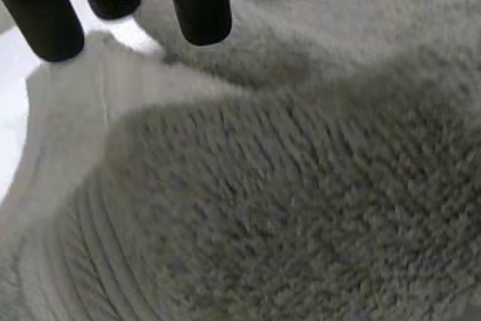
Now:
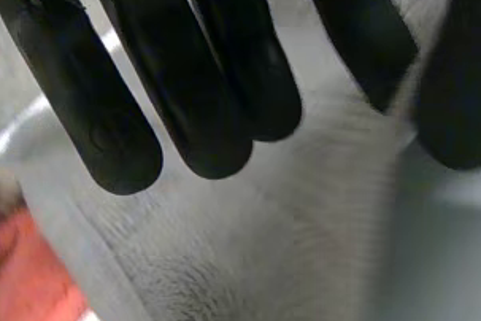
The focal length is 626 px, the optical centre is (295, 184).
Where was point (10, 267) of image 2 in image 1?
out of view
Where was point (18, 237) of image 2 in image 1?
out of view
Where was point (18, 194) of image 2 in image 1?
out of view
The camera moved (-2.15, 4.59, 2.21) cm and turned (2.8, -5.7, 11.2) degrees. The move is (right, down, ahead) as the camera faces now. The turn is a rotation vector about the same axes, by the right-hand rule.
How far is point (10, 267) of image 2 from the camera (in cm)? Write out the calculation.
In image 1: out of view, so can't triangulate
Estimated depth ≈ 26.7 cm
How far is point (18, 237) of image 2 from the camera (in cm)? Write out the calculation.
In image 1: out of view, so can't triangulate
Estimated depth ≈ 28.5 cm
